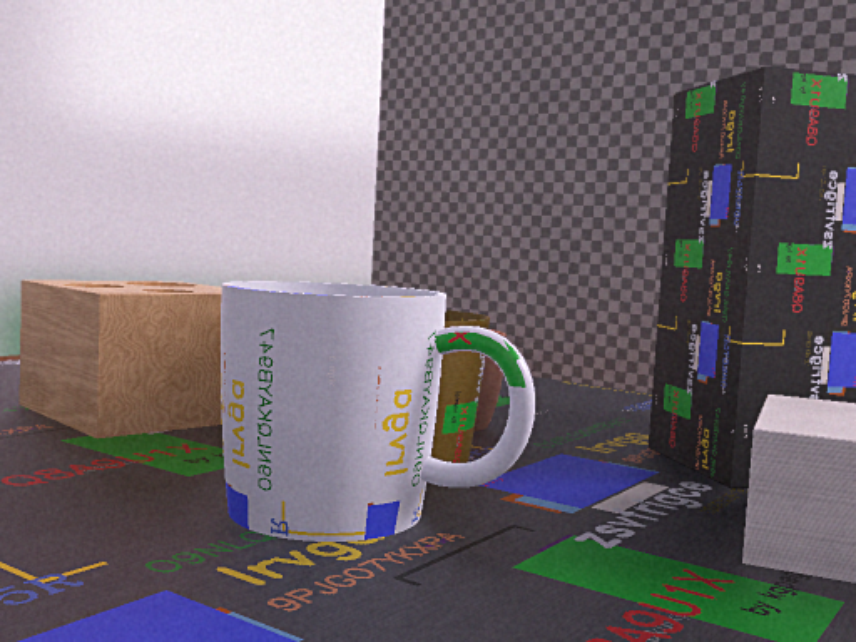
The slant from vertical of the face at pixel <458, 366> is 5 degrees.
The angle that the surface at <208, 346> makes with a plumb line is 0 degrees.
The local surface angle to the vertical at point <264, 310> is 0 degrees.
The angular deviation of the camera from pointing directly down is 85 degrees.
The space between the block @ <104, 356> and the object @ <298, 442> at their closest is 128 millimeters.
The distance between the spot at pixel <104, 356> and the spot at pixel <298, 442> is 202 millimeters.
